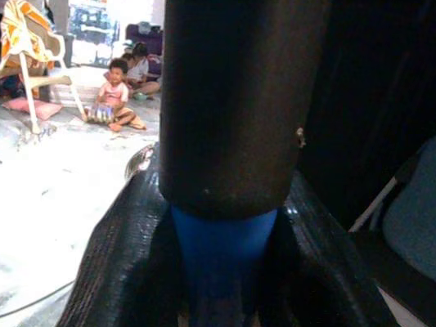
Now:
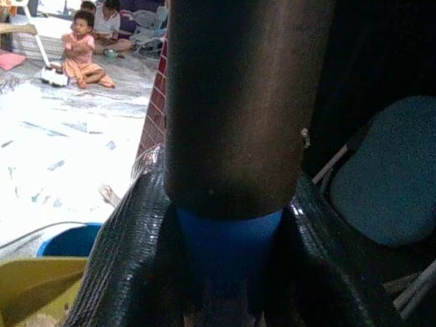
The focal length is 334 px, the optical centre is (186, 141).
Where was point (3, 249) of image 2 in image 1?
[44, 301]
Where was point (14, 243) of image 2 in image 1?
[55, 294]
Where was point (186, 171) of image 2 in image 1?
on the gripper
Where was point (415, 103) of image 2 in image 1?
out of view
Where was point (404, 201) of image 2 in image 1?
out of view
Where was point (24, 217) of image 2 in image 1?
[64, 266]
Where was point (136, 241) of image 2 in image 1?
on the gripper
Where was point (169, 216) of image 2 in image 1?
on the gripper
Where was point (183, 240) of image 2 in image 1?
on the gripper
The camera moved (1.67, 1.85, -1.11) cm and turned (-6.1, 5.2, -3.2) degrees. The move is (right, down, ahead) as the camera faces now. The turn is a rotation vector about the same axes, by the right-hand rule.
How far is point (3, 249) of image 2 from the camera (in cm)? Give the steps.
In image 1: (44, 301)
Lens distortion: small
Without the rotation = (44, 301) rotated by (6.1, -5.2, 3.2) degrees = (6, 256)
Disparity in y = 256 - 249 = 7 px, too small to triangulate
Estimated depth ≈ 105.8 cm
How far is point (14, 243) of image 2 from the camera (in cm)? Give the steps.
In image 1: (55, 294)
Lens distortion: small
Without the rotation = (55, 294) rotated by (6.1, -5.2, 3.2) degrees = (17, 250)
Disparity in y = 250 - 243 = 7 px, too small to triangulate
Estimated depth ≈ 109.1 cm
